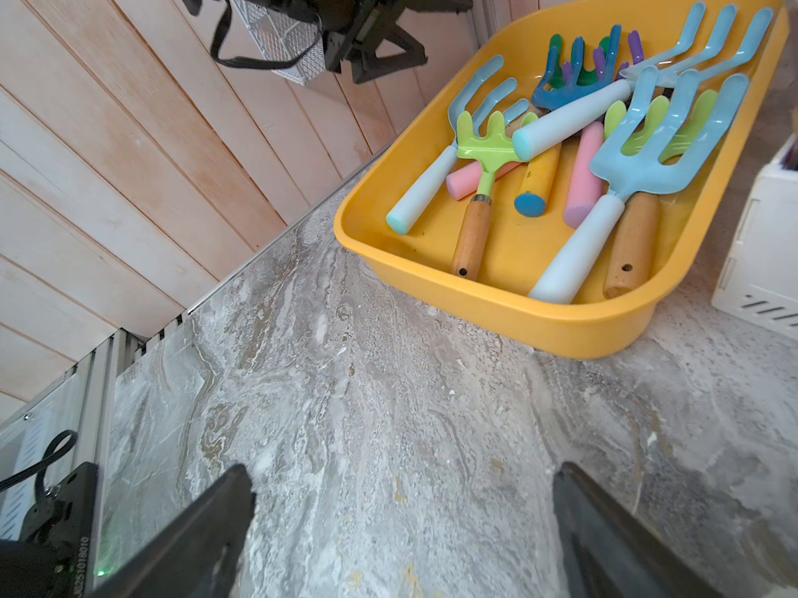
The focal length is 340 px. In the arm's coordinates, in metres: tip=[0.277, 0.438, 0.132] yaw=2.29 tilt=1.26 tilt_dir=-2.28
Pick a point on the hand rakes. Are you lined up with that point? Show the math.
Hand rakes: at (664, 154)
Spot straight below the gripper: (498, 555)
Error right in the image: about 0.164 m
Error up in the image: about 0.204 m
Image right, in the arm's axes = (cos(yaw), sin(yaw)) = (cos(2.29), sin(2.29)) = (-0.659, 0.752)
Image up, in the arm's axes = (-sin(yaw), cos(yaw)) = (-0.752, -0.659)
Move = error right * image right + error up * image up = 0.164 * (-0.659, 0.752) + 0.204 * (-0.752, -0.659) = (-0.261, -0.011) m
Target = tip + move = (0.277, 0.438) + (-0.261, -0.011) = (0.016, 0.427) m
Distance to move = sqrt((-0.261)^2 + (-0.011)^2) = 0.261 m
Lined up (within 0.02 m)? 0.261 >= 0.02, so no
